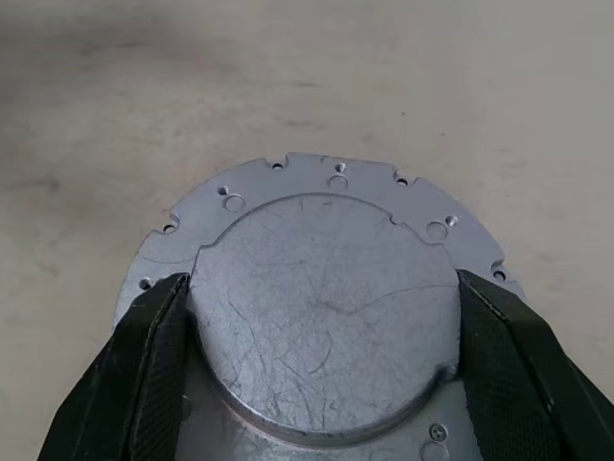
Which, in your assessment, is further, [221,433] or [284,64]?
[284,64]

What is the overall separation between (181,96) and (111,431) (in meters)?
0.161

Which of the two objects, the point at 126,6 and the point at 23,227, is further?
the point at 126,6

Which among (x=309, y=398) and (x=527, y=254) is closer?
(x=309, y=398)

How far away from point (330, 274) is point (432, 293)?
0.020 meters

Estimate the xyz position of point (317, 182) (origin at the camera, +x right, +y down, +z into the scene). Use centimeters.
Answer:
(0.2, -1.1, 11.3)

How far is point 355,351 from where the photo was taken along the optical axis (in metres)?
0.093

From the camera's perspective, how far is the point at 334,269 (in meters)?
0.101

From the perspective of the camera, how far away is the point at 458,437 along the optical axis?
0.090m

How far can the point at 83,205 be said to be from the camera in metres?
0.169

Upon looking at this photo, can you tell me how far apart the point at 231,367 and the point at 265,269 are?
0.021 meters

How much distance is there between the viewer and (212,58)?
0.698 feet

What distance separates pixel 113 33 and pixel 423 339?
0.203 meters

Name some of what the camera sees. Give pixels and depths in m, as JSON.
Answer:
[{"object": "lid", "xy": [328, 307], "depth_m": 0.097}]

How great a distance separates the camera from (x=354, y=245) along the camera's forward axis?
0.104 meters

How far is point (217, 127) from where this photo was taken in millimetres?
190

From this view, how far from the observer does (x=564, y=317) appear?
0.145m

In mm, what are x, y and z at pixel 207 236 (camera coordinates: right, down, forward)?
(-21, 1, 105)
